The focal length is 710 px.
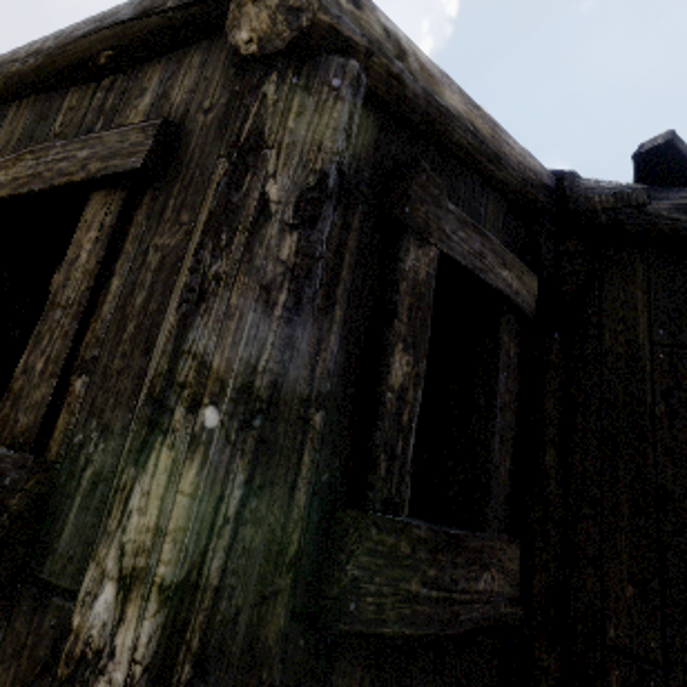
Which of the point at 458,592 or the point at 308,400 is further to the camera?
the point at 458,592

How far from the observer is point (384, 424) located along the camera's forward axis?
2347mm

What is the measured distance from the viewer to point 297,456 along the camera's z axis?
6.84ft

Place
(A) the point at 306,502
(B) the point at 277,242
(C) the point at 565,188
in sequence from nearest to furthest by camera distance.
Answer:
1. (B) the point at 277,242
2. (A) the point at 306,502
3. (C) the point at 565,188

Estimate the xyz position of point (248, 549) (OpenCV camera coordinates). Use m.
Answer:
(-0.23, 0.47, 1.79)

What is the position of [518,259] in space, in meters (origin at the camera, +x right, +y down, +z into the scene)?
(0.82, -0.41, 3.42)

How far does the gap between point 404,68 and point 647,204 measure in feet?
6.19

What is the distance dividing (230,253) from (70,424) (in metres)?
0.67

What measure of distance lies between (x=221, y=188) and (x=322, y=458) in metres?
0.85

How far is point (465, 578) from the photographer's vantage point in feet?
8.97

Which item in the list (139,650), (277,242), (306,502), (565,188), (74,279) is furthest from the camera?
(565,188)

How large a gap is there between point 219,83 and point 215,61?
0.48 feet

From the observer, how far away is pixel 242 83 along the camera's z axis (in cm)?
226

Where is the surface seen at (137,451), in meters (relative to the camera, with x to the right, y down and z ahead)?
(-0.51, 0.26, 1.81)

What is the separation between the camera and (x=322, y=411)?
2.20 m

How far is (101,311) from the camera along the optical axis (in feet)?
7.13

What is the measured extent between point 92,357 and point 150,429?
16.8 inches

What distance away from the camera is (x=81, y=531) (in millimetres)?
1857

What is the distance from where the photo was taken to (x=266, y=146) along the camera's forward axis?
6.71ft

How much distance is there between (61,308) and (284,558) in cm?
102

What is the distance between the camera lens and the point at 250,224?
194cm

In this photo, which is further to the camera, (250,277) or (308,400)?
(308,400)

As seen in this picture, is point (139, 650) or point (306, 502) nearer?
point (139, 650)
